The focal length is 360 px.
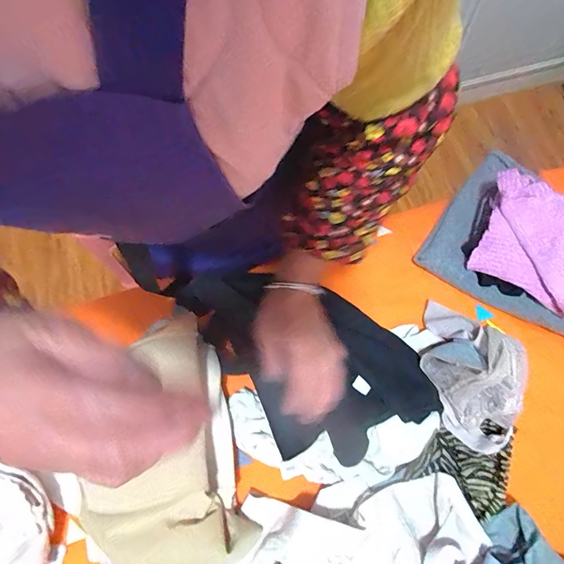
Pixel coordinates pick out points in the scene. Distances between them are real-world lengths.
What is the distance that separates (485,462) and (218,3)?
1.852ft

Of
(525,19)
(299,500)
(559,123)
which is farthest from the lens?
(525,19)

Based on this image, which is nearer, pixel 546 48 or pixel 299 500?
pixel 299 500

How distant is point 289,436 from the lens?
1.454 ft

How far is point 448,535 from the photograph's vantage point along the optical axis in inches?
16.30

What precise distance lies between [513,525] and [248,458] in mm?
348

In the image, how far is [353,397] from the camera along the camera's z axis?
1.432 feet

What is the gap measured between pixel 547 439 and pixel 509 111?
1.21m

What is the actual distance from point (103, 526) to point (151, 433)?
0.38m

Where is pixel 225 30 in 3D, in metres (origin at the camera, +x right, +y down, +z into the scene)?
(-0.018, -0.080, 0.121)

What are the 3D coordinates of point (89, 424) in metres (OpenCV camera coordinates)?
(-0.078, 0.058, 0.149)

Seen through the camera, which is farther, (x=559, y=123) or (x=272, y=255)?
(x=559, y=123)

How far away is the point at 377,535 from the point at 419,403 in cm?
17.1

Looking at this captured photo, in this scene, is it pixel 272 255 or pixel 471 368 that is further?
pixel 272 255

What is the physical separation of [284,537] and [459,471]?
0.24m

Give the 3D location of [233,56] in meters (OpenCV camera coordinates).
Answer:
(-0.016, -0.076, 0.128)

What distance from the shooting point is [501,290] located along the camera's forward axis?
0.52 meters

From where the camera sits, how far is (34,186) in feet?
0.63

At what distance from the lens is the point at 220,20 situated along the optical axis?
4.69 inches

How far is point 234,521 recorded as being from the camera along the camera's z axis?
1.441 ft

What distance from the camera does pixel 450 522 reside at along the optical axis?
1.383 ft

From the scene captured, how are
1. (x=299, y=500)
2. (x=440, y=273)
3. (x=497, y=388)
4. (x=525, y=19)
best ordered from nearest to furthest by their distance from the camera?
(x=497, y=388) → (x=299, y=500) → (x=440, y=273) → (x=525, y=19)

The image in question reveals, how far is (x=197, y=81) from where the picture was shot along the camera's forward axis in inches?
5.41
